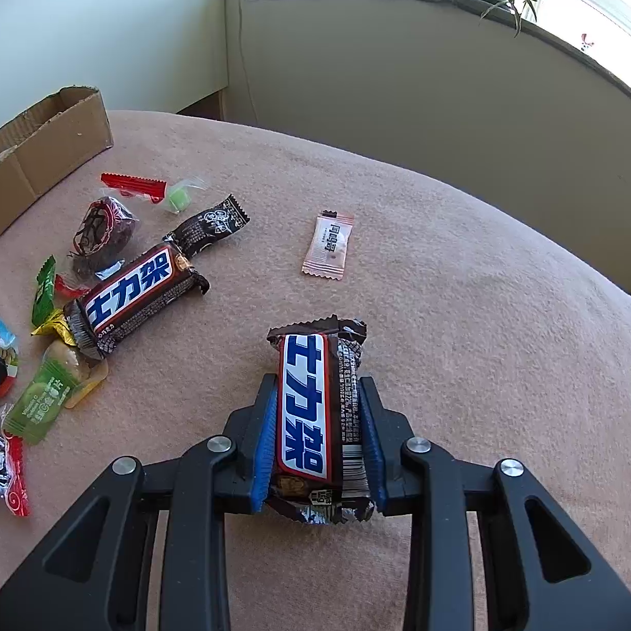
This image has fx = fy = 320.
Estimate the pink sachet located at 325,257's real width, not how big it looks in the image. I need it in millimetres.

20

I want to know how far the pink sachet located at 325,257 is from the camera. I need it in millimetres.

170

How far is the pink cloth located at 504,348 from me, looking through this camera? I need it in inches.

5.8

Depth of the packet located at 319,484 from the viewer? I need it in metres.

0.089

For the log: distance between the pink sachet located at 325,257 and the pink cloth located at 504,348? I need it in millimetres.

110

